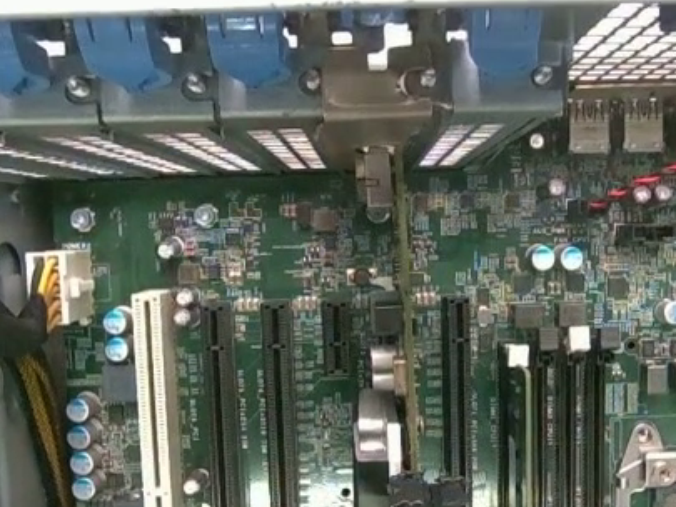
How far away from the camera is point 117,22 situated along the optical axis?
10.3 centimetres

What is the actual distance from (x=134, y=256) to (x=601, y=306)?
0.162 meters

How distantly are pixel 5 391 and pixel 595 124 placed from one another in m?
0.203

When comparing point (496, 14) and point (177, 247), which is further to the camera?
point (177, 247)

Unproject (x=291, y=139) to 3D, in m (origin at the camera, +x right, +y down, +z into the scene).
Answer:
(-0.010, -0.025, 0.146)

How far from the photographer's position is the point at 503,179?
0.223 metres

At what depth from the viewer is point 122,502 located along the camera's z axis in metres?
0.229

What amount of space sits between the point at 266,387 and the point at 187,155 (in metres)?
0.092

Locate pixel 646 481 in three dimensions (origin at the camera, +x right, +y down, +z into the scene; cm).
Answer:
(10.9, 8.0, 21.9)

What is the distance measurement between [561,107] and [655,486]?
0.165m

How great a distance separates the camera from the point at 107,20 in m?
0.103

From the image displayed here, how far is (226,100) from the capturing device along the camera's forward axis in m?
0.117

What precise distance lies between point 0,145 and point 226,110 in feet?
0.193

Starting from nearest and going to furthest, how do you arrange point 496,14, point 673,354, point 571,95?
point 496,14
point 571,95
point 673,354

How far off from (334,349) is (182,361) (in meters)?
0.053

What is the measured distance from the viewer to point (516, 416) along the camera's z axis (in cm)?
20.5

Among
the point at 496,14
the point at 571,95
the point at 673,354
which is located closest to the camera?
the point at 496,14

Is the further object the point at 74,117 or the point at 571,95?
the point at 571,95

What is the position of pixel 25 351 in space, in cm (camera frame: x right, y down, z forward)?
(-8.3, 2.6, 18.0)

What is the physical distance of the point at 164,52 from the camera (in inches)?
4.34

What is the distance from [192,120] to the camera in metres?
0.120

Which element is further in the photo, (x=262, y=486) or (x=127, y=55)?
(x=262, y=486)

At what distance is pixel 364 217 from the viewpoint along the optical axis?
0.226m
